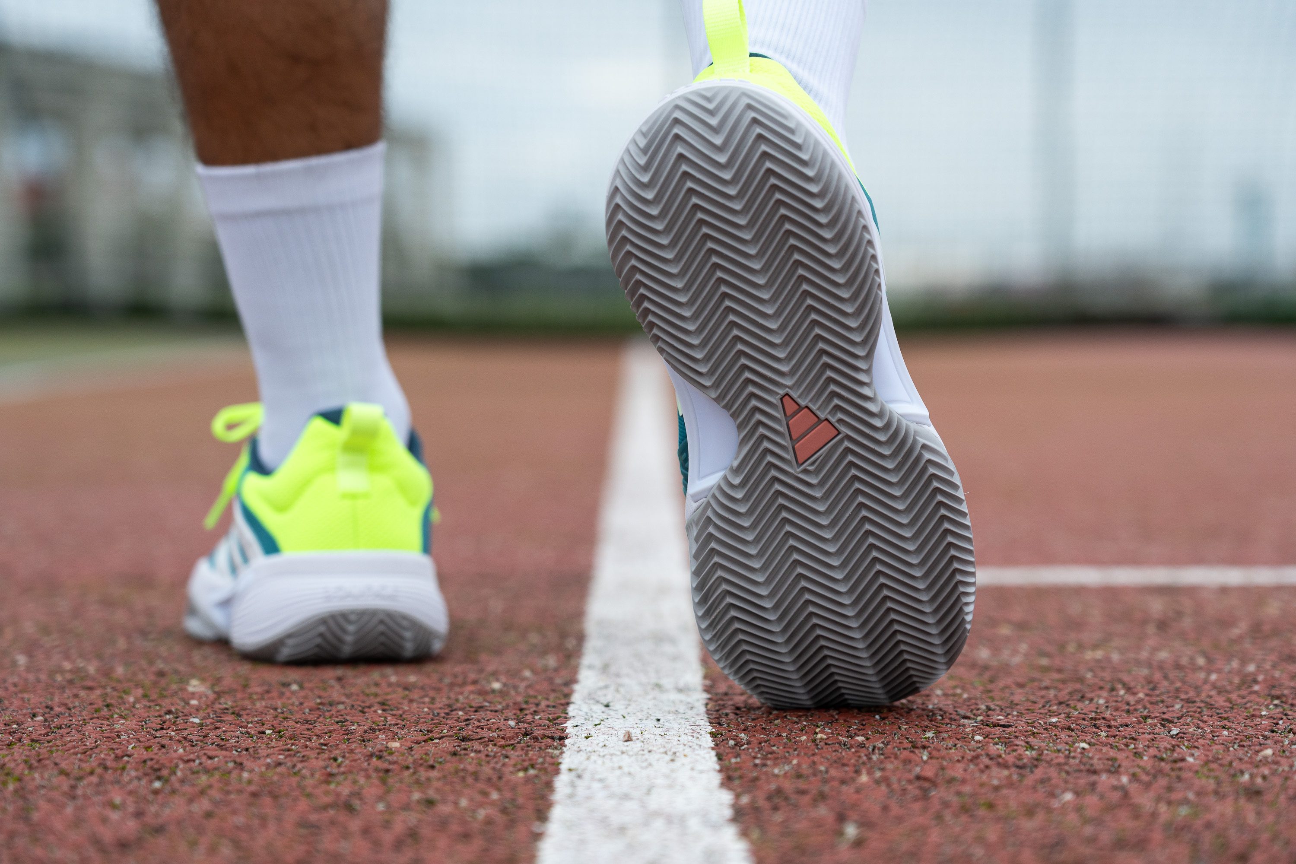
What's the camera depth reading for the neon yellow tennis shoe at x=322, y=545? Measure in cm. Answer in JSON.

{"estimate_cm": 82.6}

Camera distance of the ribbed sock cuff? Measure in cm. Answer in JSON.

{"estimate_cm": 84.3}

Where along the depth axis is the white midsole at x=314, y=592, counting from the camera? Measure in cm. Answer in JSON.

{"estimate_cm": 81.5}

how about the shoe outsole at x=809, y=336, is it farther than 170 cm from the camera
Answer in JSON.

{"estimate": false}

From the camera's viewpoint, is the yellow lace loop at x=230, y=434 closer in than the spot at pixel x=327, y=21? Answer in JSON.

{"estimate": false}

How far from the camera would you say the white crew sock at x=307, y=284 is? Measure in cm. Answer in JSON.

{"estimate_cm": 85.6}

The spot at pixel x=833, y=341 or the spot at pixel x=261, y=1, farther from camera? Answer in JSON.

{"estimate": "spot at pixel x=261, y=1"}

